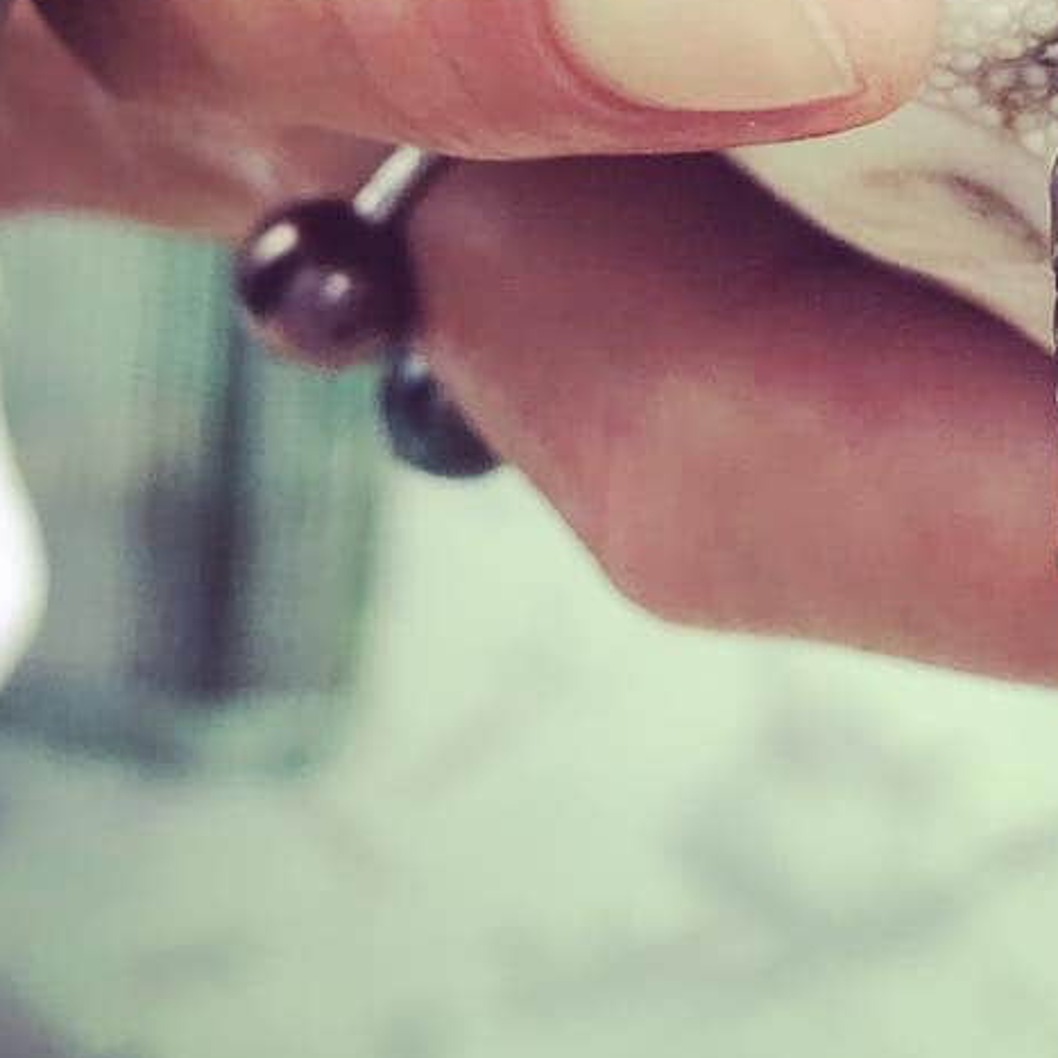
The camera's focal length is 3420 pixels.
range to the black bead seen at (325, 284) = 181 millimetres
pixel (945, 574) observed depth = 163 millimetres
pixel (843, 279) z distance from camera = 173 millimetres
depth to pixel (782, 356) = 169 millimetres
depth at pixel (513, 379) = 178 millimetres
